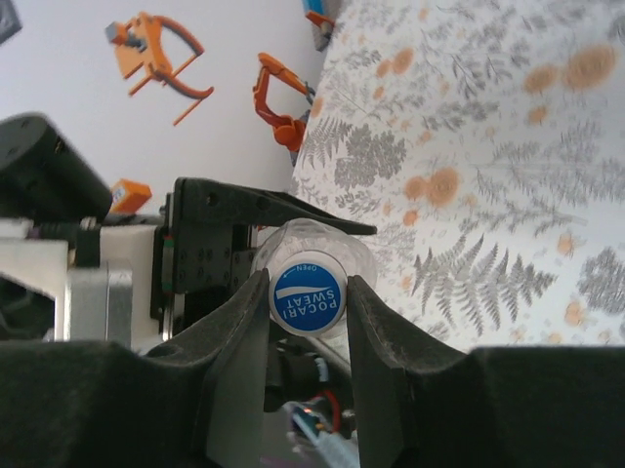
Which one's nearer, pixel (70, 300) or pixel (419, 314)? pixel (70, 300)
How far does pixel (201, 173) lie from the point of view of this shot? 73.0 centimeters
is pixel (360, 214) closer than 70 centimeters to the camera
Answer yes or no. yes
Looking at this photo, is pixel (482, 445) or pixel (583, 292) farther from where the picture was taken? pixel (583, 292)
What is the depth value of pixel (339, 432)? 49.6 centimeters
How much is the distance from pixel (583, 292) to pixel (419, 314)? 17.0 centimeters
How far is pixel (360, 214) located from pixel (339, 432)? 29.5 centimeters
